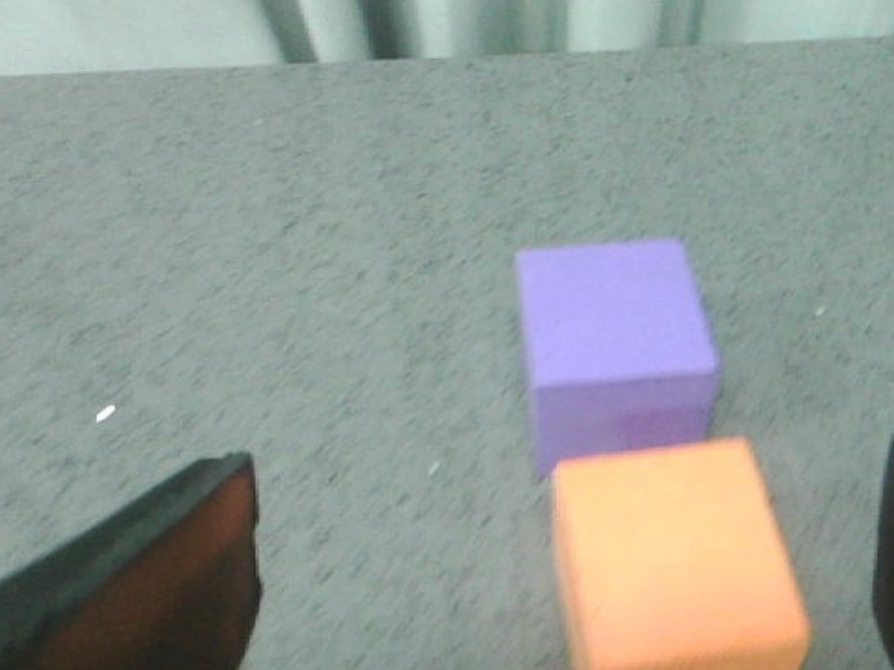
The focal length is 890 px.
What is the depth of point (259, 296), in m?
0.383
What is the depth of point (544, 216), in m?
0.414
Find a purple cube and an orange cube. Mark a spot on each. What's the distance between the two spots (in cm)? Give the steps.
Purple cube: at (621, 353), depth ~ 29.0 cm
Orange cube: at (681, 597), depth ~ 23.7 cm
Offset in the image plane ~ 6.3 cm
Depth offset = 29.0 - 23.7 = 5.3 cm
Distance = sqrt(offset in the image plane**2 + depth offset**2) = sqrt(6.3**2 + 5.3**2) = 8.2 cm
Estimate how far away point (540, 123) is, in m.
0.458
